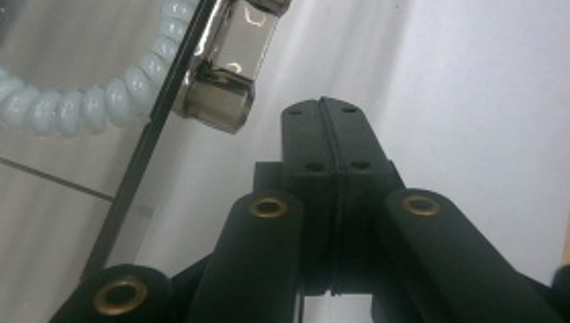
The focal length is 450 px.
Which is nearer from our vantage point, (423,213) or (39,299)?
(423,213)

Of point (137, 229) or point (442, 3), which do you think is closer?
point (137, 229)

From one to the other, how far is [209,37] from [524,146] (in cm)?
13.0

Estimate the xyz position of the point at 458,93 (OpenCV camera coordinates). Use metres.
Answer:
(0.065, -0.026, 0.164)

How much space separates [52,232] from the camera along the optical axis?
5.81 inches

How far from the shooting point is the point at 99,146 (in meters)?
0.154

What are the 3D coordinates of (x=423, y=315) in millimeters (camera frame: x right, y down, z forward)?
(19, 22, 62)

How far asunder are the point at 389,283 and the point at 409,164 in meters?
0.086

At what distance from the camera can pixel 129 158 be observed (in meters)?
0.153

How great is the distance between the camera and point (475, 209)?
0.155 m

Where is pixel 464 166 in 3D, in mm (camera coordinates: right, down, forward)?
(64, 2, 158)

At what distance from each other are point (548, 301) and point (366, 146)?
0.147 feet

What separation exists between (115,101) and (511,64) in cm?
14.8

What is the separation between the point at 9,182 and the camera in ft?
0.492

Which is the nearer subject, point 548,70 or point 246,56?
point 246,56

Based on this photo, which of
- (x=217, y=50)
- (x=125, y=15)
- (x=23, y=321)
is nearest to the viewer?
(x=217, y=50)

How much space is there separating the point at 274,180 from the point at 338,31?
0.313 feet

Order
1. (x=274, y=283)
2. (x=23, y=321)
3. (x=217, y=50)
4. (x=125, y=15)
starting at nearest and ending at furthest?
(x=274, y=283), (x=217, y=50), (x=23, y=321), (x=125, y=15)

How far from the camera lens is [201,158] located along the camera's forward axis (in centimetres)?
15.4

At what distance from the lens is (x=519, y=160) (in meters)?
0.160

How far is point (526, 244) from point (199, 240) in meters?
0.113

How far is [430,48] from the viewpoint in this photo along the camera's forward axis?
0.167 meters

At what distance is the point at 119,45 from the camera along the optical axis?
161 millimetres
